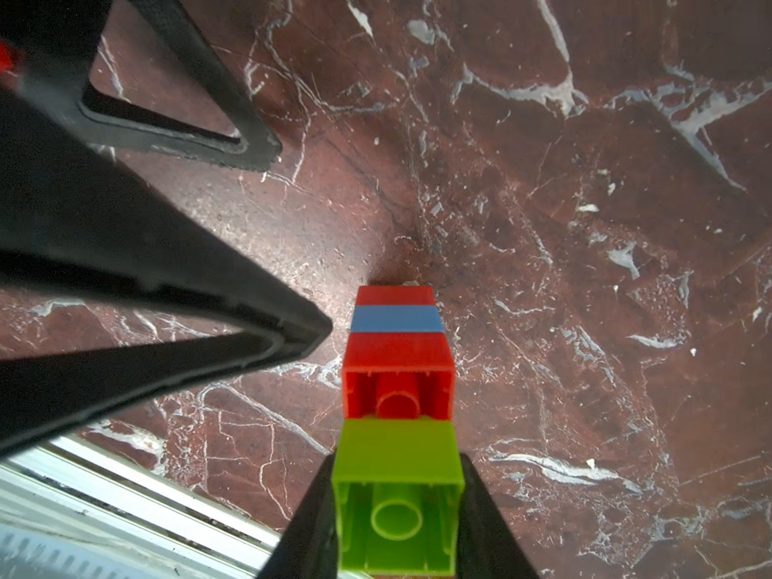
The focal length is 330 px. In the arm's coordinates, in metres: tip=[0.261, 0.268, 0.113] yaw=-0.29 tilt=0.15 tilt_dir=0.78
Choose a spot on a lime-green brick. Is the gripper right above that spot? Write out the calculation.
Lime-green brick: at (397, 475)
Where the gripper would land: (397, 470)
Offset right in the image ≈ -0.001 m
Offset up in the image ≈ 0.013 m
Image right, in the arm's axes = (cos(yaw), sin(yaw)) = (cos(-0.29), sin(-0.29)) = (0.958, -0.286)
Image up, in the arm's axes = (-sin(yaw), cos(yaw)) = (0.286, 0.958)
Move = offset right * image right + offset up * image up = -0.001 * (0.958, -0.286) + 0.013 * (0.286, 0.958) = (0.003, 0.013) m
Target = tip + move = (0.261, 0.268) + (0.003, 0.013) = (0.264, 0.281) m
Length of the move = sqrt(0.003^2 + 0.013^2) = 0.013 m
Lined up (within 0.02 m)? 0.013 < 0.02, so yes
